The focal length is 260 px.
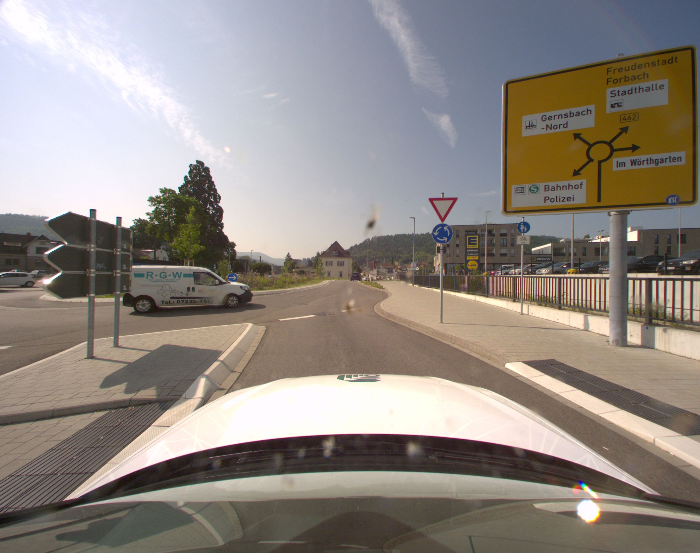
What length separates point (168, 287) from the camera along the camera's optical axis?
10.4 meters

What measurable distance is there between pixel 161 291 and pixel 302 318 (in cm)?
609

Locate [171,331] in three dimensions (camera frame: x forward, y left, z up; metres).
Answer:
(6.33, 4.44, -1.34)

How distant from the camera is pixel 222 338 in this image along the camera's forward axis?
222 inches

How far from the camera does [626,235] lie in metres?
77.0

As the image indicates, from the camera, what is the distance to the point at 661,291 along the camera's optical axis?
42.4 ft

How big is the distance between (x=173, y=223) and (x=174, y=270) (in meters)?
50.6

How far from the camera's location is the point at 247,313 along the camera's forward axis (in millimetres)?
9825

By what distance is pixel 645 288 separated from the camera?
13.6 meters

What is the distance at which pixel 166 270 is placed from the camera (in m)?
10.4

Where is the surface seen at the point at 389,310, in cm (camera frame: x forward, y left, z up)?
(996, -130, -134)

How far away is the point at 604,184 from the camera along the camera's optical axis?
5077 millimetres

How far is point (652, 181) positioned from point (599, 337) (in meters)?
3.12

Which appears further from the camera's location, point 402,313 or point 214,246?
point 214,246

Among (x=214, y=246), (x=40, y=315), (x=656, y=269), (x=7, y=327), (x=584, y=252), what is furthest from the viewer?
(x=584, y=252)

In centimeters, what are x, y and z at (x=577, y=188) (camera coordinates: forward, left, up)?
(520, -442, 169)

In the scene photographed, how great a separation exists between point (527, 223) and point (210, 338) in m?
10.0

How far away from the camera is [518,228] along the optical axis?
894 cm

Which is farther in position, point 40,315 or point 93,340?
point 40,315

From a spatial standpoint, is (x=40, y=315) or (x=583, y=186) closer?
(x=583, y=186)

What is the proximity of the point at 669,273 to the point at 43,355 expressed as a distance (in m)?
22.6

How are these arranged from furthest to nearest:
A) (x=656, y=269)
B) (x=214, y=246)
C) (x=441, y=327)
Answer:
(x=214, y=246)
(x=656, y=269)
(x=441, y=327)

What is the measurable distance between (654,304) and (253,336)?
18.9 m
